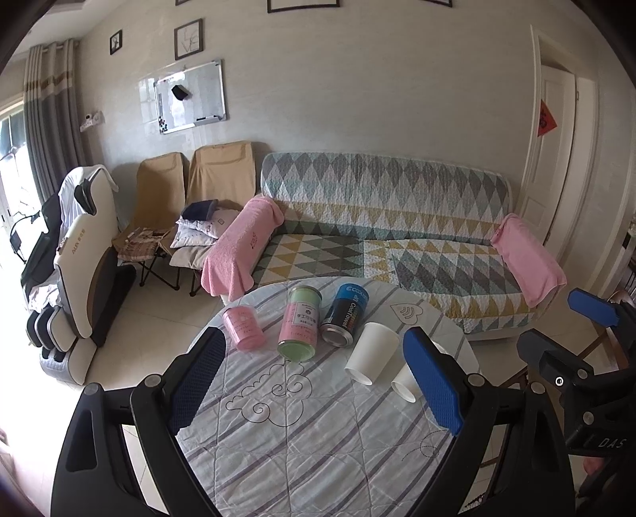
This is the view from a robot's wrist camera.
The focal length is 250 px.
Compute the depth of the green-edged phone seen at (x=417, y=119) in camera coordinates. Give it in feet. No green-edged phone in this image
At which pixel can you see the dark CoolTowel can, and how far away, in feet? (x=345, y=316), 1.4 ft
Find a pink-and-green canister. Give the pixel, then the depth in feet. (x=301, y=324), 1.3 ft
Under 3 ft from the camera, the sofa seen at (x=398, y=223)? No
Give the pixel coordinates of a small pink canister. (x=243, y=328)
